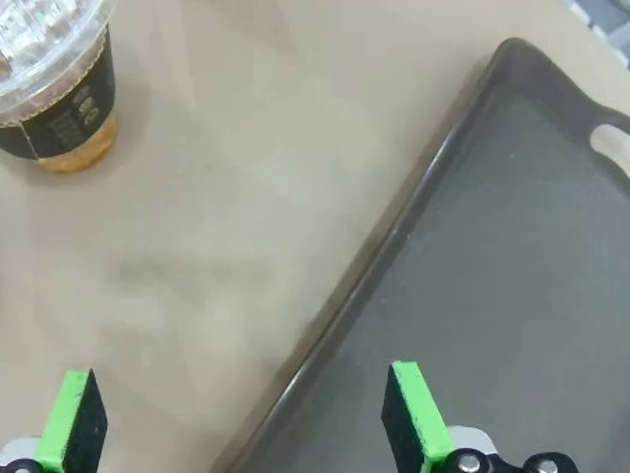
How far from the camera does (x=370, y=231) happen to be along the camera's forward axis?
29.2 centimetres

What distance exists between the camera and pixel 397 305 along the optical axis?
11.31 inches

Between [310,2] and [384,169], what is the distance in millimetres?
120

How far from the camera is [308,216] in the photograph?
11.17 inches

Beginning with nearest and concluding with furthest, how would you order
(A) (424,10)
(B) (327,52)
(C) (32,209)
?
(C) (32,209)
(B) (327,52)
(A) (424,10)

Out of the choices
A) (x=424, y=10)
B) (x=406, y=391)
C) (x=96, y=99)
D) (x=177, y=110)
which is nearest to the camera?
(x=406, y=391)

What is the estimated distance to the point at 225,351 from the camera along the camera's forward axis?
0.263 m

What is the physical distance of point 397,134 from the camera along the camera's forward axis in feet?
1.001

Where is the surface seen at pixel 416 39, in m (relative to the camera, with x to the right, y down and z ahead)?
(0.070, -0.133, 0.319)

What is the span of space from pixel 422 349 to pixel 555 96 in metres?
0.206

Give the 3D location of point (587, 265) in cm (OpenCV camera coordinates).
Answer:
(19.9, 2.2, 33.1)

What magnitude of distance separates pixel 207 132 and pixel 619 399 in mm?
354

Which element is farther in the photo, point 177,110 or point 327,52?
point 327,52

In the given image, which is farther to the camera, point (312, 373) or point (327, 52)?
point (327, 52)

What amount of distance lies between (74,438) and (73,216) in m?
0.181

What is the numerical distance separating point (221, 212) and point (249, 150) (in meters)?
0.039

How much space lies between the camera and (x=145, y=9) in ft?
0.899

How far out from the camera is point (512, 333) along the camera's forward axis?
12.06 inches

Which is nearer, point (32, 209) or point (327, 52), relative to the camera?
point (32, 209)

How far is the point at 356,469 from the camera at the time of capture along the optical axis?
0.883 ft

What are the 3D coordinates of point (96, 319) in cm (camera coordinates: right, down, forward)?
(-11.5, 4.4, 24.7)

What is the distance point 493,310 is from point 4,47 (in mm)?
293

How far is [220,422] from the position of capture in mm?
257
